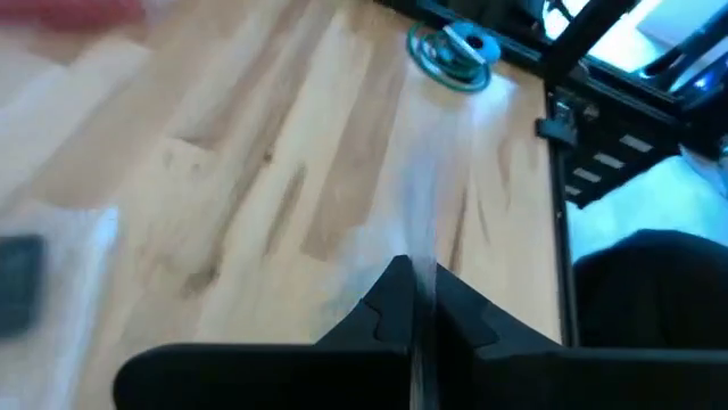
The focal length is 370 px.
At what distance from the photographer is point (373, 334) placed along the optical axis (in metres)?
0.062

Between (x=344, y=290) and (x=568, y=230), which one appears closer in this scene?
(x=344, y=290)

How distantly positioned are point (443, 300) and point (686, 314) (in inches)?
23.78

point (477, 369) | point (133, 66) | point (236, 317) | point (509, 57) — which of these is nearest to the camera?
point (477, 369)

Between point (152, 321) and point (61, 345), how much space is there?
4.4cm

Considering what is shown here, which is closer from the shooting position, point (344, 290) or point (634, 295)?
point (344, 290)

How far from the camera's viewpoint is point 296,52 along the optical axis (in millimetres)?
375

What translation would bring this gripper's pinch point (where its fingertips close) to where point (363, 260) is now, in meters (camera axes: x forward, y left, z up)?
(0.176, 0.013, -0.021)

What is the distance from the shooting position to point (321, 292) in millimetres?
263

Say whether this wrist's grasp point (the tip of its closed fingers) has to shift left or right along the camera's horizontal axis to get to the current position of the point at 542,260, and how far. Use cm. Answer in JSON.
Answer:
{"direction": "right", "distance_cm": 15.2}

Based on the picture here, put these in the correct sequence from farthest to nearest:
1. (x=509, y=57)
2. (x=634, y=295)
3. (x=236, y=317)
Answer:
(x=634, y=295)
(x=509, y=57)
(x=236, y=317)

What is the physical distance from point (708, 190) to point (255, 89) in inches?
90.12

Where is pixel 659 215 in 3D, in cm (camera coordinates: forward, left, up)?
(155.6, -124.6, -3.3)

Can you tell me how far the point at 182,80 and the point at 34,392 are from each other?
0.241 m

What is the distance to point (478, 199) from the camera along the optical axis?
0.353m

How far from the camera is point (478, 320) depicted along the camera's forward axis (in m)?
0.065

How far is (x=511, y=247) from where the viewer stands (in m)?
0.337

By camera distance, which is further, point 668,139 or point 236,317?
point 668,139

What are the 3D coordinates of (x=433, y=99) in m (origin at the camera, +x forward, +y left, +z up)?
(0.408, -0.074, 0.120)

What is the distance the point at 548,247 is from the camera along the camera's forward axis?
35.0 cm

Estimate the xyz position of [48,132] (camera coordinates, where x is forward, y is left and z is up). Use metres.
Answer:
(0.257, 0.226, 0.053)

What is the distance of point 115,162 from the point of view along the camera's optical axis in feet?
0.860

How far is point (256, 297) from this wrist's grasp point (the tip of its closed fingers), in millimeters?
168

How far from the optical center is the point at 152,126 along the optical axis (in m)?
0.285

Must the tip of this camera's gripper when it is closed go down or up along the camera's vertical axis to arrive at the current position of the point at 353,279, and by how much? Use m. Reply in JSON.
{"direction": "down", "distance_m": 0.034}

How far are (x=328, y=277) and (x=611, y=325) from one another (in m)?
0.501

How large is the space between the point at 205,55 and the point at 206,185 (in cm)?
14.0
